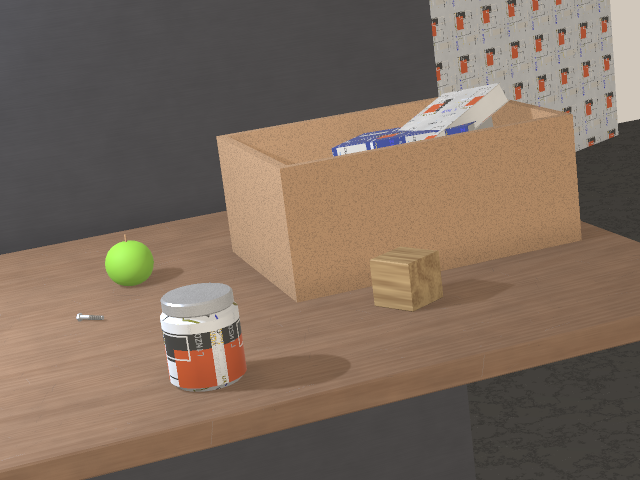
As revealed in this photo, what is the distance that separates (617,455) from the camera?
3132 millimetres

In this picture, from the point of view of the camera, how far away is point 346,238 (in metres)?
1.640

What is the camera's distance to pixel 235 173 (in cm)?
180.6

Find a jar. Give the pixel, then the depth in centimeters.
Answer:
[202, 337], 135.5 centimeters

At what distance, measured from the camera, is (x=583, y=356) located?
12.407 ft

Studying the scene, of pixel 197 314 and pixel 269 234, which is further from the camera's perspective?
pixel 269 234

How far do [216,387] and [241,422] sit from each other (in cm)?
7.5

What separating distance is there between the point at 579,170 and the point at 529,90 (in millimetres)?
439

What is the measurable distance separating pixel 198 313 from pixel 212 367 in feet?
0.195

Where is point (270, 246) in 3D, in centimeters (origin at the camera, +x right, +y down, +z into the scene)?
(-6.4, 0.8, 170.5)

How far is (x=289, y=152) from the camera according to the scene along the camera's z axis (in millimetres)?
1897

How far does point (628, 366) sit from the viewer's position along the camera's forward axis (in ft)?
12.030

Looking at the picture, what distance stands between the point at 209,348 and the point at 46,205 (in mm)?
798

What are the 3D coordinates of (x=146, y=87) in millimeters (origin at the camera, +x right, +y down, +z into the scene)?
(-274, -241, 2088)

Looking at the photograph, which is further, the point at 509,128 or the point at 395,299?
the point at 509,128

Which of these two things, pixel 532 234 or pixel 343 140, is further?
pixel 343 140

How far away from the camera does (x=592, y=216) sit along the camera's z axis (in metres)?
5.245

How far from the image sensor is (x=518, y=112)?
1.826m
